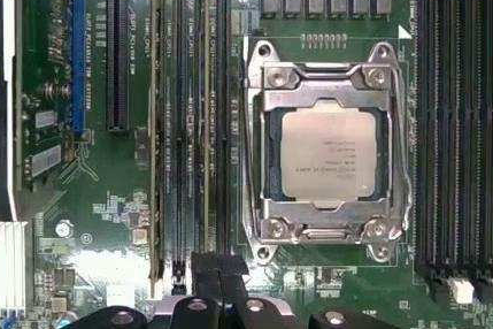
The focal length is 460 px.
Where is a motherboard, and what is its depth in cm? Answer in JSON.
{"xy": [114, 61], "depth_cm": 20.6}
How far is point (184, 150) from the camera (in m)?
0.210
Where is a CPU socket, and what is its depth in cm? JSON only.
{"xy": [325, 180], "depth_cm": 20.6}
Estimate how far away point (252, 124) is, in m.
0.209
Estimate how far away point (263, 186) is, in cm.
20.8
